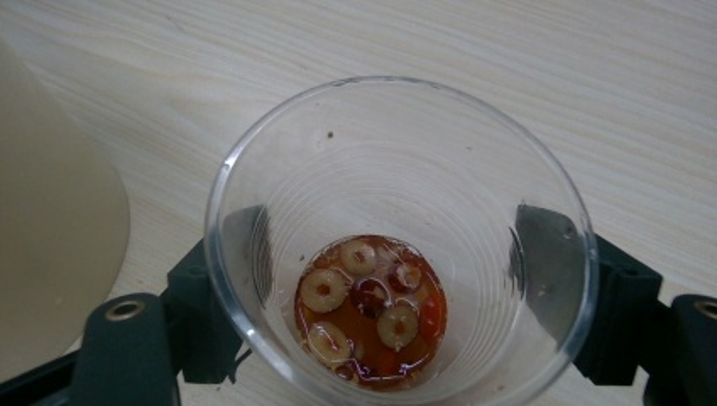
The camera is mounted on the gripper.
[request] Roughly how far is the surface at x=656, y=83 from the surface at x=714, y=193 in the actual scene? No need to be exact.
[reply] 8 cm
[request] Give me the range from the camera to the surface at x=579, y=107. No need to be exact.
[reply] 21 cm
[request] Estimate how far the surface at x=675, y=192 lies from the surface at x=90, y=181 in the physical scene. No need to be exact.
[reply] 27 cm
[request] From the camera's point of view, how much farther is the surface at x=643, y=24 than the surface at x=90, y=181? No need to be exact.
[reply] 11 cm
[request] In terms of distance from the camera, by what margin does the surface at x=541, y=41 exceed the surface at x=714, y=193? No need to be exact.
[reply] 5 cm
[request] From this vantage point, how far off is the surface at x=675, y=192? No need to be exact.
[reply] 19 cm
